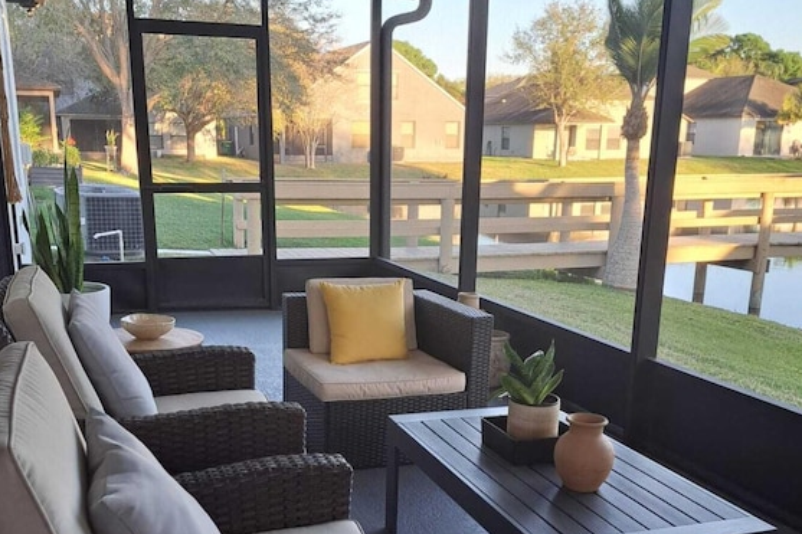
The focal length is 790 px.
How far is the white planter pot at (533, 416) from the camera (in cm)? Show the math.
Edge pixels: (506, 418), (560, 418)
Actual size ~ 16.3 cm
Size in pixels = 560 - 506 = 54 px
Distance from the camera = focal length * actual size / size in pixels = 790 * 16.3 / 54 = 238.5 cm
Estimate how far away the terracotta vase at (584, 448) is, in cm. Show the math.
Edge pixels: (584, 412), (584, 494)
Actual size ~ 22.6 cm
Size in pixels = 494 - 412 = 82 px
Distance from the camera = focal length * actual size / size in pixels = 790 * 22.6 / 82 = 217.7 cm
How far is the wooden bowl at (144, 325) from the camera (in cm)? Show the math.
Edge pixels: (120, 323), (175, 323)
Actual size ~ 25.9 cm
Size in pixels = 175 - 120 = 55 px
Distance from the camera = focal length * actual size / size in pixels = 790 * 25.9 / 55 = 372.0 cm
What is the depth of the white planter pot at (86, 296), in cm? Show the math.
Edge pixels: (62, 301), (111, 301)
Actual size ~ 30.2 cm
Size in pixels = 111 - 62 = 49 px
Distance from the camera = focal length * actual size / size in pixels = 790 * 30.2 / 49 = 486.9 cm
